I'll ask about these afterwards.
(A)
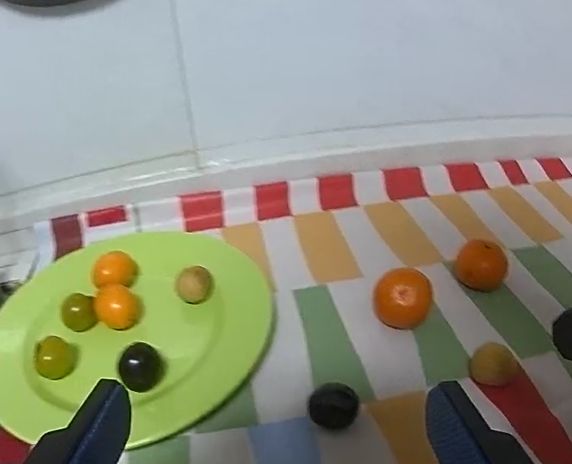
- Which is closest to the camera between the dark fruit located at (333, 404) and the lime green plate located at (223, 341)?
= dark fruit
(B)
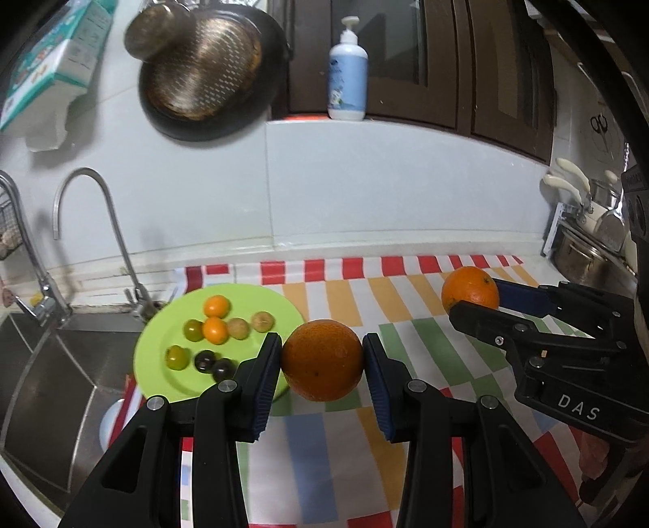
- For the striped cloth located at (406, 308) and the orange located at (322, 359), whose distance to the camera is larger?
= striped cloth
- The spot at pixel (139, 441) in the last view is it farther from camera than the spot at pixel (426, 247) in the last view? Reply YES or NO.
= NO
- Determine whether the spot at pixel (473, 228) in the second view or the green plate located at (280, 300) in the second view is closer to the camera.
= green plate located at (280, 300) in the second view
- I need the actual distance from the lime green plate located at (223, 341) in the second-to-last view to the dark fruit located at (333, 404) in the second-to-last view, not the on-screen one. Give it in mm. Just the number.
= 91
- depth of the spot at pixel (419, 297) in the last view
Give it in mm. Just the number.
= 365
